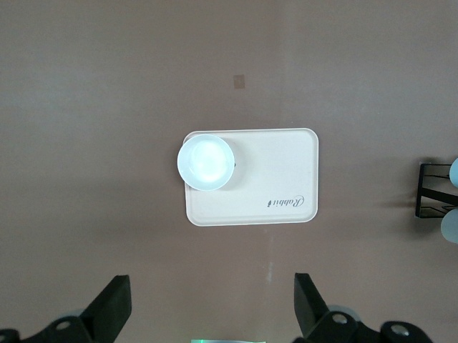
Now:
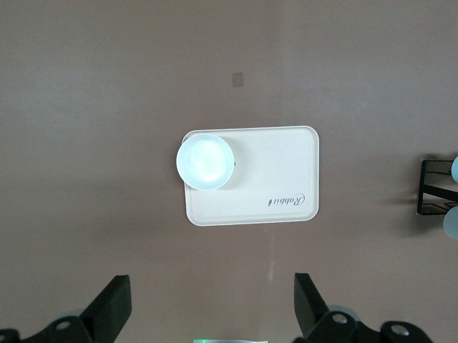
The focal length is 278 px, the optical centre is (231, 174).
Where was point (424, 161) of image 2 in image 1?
[422, 165]
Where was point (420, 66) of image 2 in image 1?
[419, 70]
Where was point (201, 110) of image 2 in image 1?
[202, 111]
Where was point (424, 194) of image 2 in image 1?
[422, 197]
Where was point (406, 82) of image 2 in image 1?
[405, 86]
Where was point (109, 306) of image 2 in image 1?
on the gripper
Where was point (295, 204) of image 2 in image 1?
[294, 205]
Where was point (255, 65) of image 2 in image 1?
[257, 67]
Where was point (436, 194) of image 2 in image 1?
[435, 198]
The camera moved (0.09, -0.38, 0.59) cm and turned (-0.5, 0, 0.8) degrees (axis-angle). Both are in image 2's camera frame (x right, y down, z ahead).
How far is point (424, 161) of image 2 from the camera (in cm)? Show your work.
In image 1: (422, 165)
Lens distortion: small
Without the rotation = (422, 165) rotated by (0.5, 0, -0.8) degrees = (422, 160)
Disparity in x = 422 − 424 = -2 px, too small to triangulate
Depth ≈ 63.8 cm
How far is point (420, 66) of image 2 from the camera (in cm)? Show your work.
In image 1: (419, 70)
Lens distortion: small
Without the rotation = (419, 70) rotated by (0.5, 0, -0.8) degrees = (418, 65)
Disparity in x = 418 − 420 = -2 px, too small to triangulate
Depth ≈ 60.8 cm
